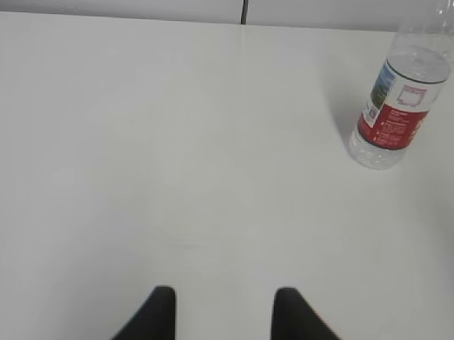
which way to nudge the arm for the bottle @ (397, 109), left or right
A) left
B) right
B
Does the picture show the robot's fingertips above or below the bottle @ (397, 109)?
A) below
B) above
A
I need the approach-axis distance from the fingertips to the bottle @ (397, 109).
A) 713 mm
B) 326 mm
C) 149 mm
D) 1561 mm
B
